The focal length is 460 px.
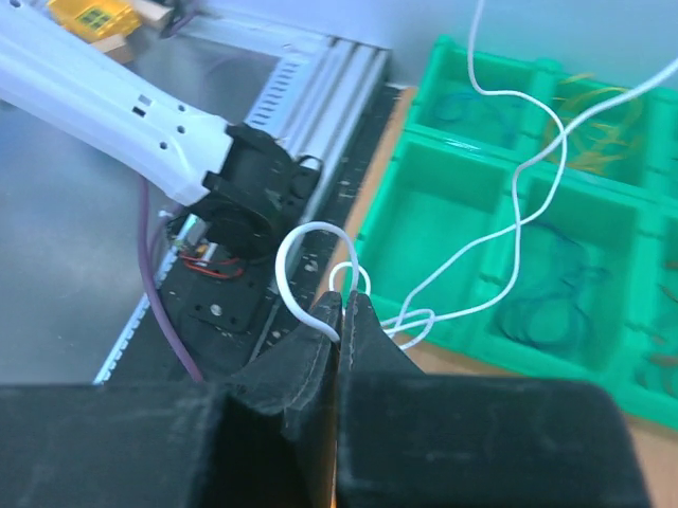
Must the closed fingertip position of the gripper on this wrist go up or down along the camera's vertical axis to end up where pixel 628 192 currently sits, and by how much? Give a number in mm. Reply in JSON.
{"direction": "up", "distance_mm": 74}

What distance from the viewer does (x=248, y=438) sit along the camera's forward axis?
47mm

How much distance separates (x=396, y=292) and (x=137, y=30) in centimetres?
52.1

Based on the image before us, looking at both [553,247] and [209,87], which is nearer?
[553,247]

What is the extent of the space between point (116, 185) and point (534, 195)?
462 millimetres

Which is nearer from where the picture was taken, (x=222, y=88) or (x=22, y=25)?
(x=22, y=25)

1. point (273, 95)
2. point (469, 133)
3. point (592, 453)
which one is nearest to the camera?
point (592, 453)

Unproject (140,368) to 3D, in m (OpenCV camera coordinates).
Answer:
(-0.190, 0.110, 0.443)

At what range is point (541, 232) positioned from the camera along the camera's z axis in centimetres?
47.3

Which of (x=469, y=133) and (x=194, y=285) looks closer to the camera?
(x=194, y=285)

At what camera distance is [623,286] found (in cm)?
38.0

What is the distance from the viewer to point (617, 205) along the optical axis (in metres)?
0.40

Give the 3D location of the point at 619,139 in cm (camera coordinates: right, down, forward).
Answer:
(31.2, -12.8, 48.9)

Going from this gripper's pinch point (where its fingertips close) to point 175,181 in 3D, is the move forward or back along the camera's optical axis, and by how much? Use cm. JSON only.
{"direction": "forward", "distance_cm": 19.2}

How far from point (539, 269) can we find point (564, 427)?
18.36 inches

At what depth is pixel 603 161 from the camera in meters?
0.47

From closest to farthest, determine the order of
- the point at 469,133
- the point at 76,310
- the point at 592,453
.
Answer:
the point at 592,453, the point at 76,310, the point at 469,133

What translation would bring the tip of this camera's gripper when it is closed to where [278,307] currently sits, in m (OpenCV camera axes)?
(-0.063, 0.038, 0.326)

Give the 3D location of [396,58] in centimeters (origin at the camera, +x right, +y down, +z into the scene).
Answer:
(7.8, -26.2, 60.3)

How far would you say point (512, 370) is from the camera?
1.360ft

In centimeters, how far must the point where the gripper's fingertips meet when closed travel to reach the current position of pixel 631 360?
31.6

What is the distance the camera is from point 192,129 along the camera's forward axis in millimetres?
336

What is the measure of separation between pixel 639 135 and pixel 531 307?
0.21m

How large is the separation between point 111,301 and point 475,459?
20.03 inches

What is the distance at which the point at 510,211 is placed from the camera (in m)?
0.40

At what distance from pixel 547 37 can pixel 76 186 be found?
22.18 inches

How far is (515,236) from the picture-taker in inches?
15.44
